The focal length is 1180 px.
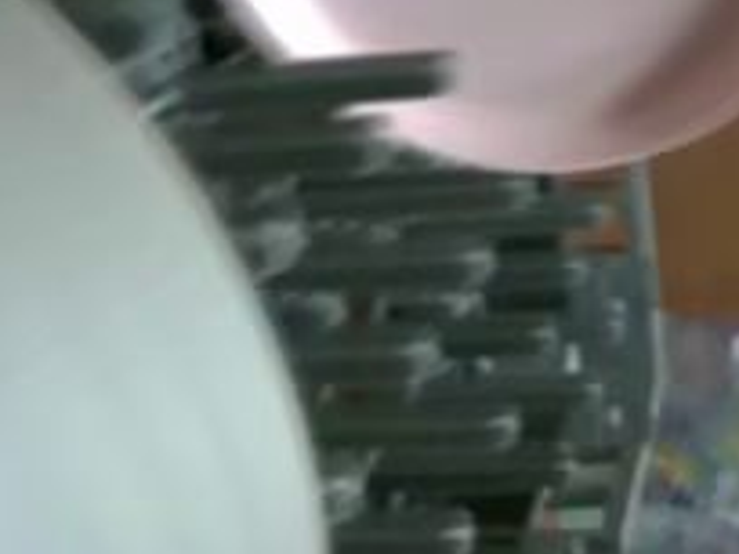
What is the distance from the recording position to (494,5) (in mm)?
345

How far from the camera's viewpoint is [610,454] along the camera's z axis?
483 millimetres

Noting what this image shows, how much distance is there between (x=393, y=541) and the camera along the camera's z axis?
42.3cm

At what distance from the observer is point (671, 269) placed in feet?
2.940

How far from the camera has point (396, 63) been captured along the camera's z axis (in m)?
0.338

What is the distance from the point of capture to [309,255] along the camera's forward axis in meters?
0.404

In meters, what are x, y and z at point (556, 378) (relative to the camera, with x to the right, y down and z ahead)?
(0.082, 0.044, 0.511)

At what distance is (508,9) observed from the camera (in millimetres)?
345

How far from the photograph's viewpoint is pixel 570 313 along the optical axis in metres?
0.535

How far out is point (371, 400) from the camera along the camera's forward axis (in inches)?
17.51

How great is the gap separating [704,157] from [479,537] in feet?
1.588

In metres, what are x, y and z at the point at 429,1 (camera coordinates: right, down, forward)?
(0.018, -0.080, 0.345)

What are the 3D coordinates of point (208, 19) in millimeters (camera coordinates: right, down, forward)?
(-41, -69, 333)
